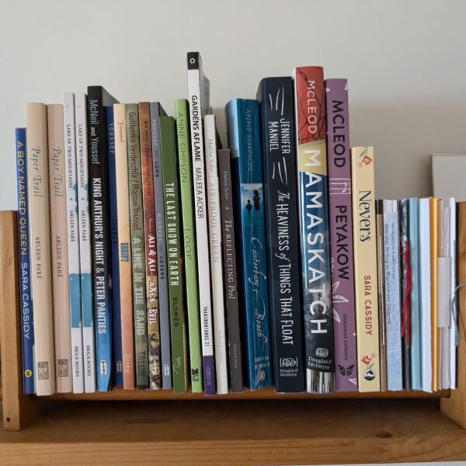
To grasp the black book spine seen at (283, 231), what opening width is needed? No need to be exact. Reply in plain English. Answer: It measures about 1 inch.
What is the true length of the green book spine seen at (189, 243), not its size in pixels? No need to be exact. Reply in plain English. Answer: I'd put the green book spine seen at (189, 243) at 8 inches.
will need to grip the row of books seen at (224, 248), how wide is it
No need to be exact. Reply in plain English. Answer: That'd be about 13 inches.
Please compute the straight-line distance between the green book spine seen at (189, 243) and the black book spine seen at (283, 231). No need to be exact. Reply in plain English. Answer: I get 3 inches.
